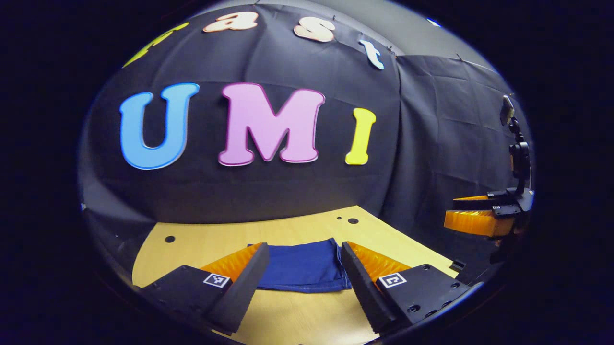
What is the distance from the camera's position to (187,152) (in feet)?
1.231

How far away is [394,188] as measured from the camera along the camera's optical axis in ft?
2.824

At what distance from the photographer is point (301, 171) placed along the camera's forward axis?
59.3cm

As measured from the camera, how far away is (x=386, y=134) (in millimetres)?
728

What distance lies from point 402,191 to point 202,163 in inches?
41.24

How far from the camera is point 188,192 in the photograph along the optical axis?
1.423 feet

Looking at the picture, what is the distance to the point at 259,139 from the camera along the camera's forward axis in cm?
47.0

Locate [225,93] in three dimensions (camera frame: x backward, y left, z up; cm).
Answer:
(-36.3, 25.3, 29.0)

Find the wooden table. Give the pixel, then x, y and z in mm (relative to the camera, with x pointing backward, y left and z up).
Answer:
[211, 242], at (-439, 355, -284)

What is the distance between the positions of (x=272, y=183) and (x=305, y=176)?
133 mm

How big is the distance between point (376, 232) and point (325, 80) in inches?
28.75

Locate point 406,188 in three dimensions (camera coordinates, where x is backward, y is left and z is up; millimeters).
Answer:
(-816, -624, -95)

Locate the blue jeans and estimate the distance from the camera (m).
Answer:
[303, 266], 0.384 m

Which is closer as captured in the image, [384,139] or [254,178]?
[254,178]

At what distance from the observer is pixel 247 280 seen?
7.1 centimetres

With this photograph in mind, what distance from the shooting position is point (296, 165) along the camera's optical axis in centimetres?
57.3

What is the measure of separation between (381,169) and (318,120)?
0.492 meters

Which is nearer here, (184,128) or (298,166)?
(184,128)

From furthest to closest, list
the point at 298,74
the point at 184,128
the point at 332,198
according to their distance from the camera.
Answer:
the point at 332,198 → the point at 298,74 → the point at 184,128
